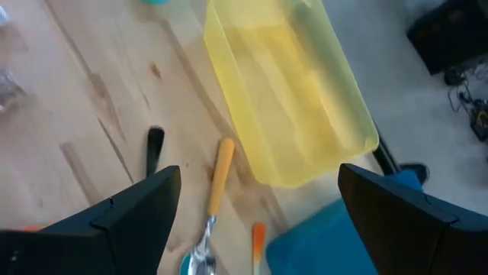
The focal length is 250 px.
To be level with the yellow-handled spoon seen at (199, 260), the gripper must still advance 10.9 centimetres.
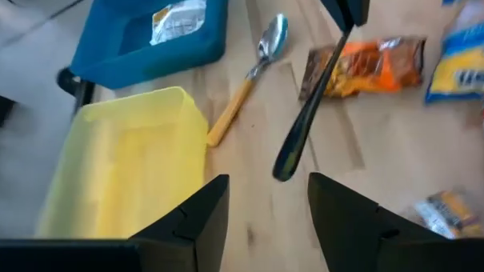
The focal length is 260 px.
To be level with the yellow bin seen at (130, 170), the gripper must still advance 23.6 centimetres.
